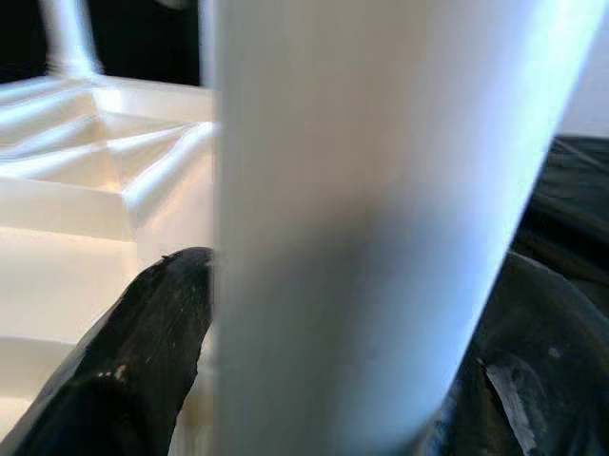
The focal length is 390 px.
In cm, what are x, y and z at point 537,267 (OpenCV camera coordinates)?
(4.2, 0.8, 6.9)

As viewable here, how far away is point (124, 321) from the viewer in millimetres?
62

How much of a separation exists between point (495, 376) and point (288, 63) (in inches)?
2.47

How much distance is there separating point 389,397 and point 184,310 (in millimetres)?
39

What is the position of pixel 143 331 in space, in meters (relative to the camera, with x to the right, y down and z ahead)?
(-0.026, 0.018, 0.062)

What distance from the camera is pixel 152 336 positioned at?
0.205 ft

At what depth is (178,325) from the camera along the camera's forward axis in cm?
6.8

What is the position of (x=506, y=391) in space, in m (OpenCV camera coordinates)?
(0.035, 0.030, 0.066)

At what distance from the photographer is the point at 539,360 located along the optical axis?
6.2 centimetres

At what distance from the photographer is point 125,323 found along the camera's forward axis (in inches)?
2.41

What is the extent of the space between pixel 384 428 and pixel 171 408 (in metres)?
0.036

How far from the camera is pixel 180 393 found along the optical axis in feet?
0.223

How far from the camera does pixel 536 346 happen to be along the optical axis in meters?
0.063

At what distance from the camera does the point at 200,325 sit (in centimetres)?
7.6

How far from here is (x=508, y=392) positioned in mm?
66
